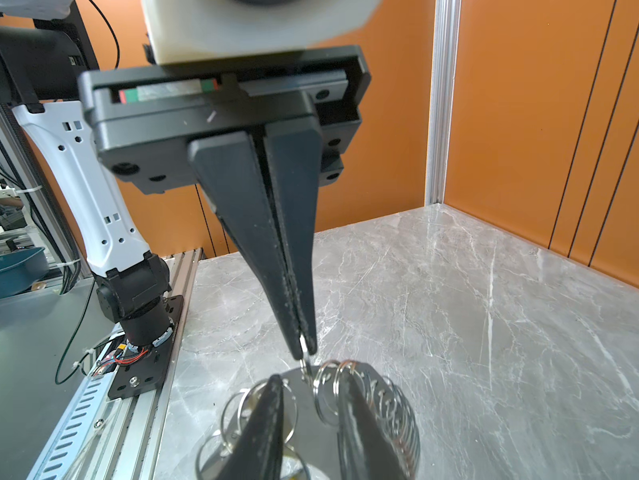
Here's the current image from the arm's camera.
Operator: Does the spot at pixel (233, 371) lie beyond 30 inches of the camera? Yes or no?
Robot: No
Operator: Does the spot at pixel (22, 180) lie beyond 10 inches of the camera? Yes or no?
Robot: Yes
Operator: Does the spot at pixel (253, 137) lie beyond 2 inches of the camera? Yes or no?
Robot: Yes
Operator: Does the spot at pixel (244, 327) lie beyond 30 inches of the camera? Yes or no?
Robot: No
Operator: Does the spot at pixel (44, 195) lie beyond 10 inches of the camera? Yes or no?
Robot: Yes
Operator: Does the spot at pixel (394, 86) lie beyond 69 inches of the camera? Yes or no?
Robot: No
